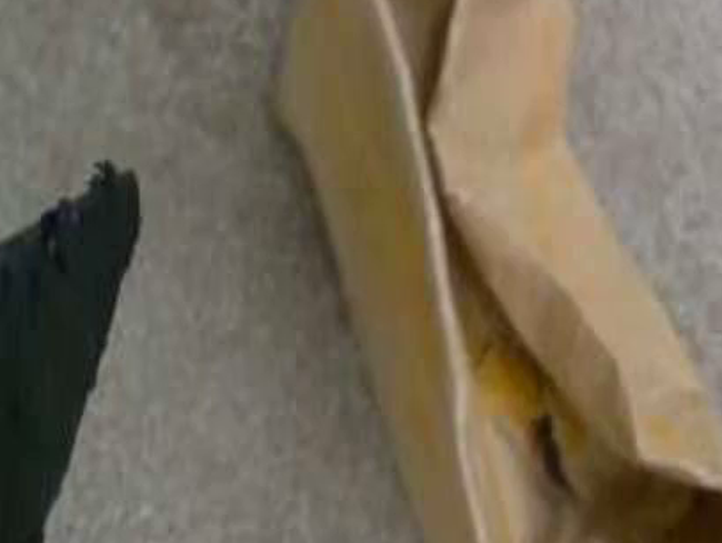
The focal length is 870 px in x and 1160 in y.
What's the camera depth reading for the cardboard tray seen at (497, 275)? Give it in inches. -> That's 8.6 inches.
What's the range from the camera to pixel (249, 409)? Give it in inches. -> 8.5 inches.
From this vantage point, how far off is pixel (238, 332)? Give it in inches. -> It's roughly 8.6 inches from the lens.
